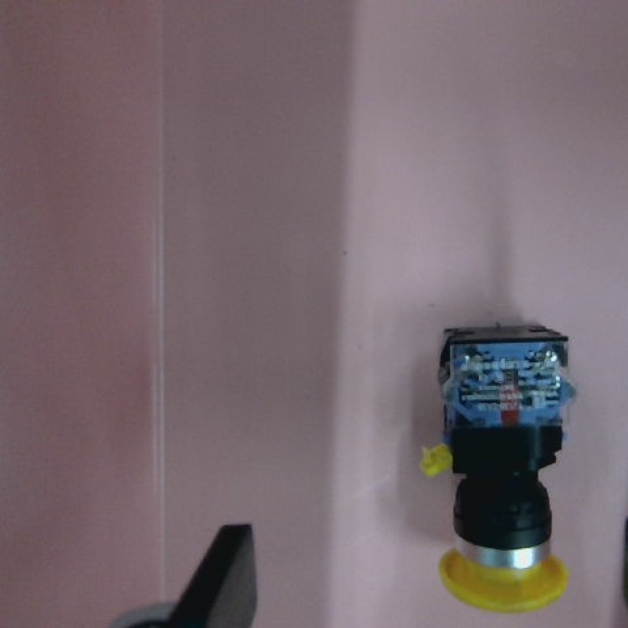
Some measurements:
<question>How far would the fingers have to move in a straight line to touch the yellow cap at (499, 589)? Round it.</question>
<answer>The gap is 3 centimetres.</answer>
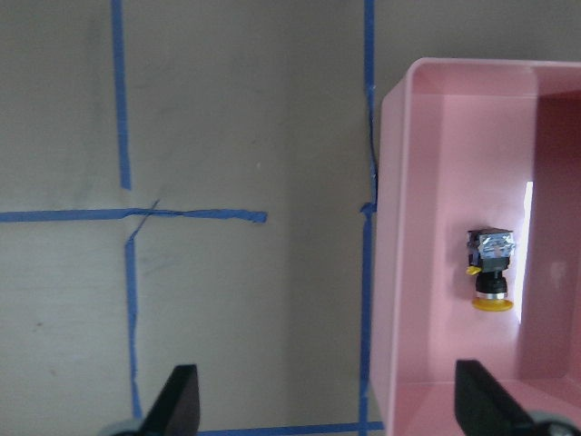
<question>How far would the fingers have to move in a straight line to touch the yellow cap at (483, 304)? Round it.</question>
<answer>The gap is 31 centimetres.</answer>
